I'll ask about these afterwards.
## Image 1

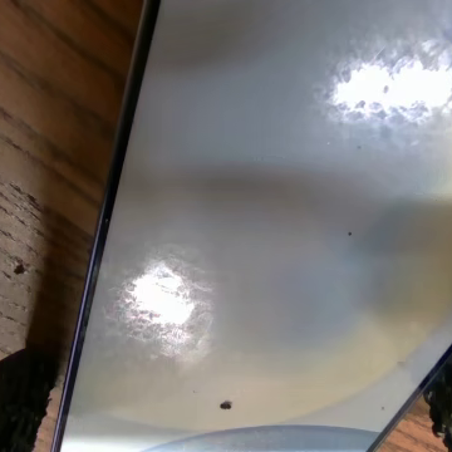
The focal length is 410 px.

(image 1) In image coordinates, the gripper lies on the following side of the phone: left.
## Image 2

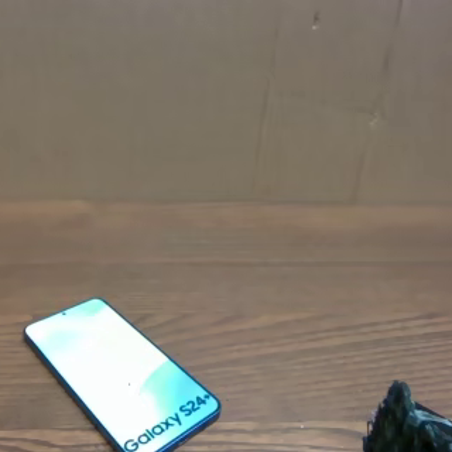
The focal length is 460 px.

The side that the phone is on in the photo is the left.
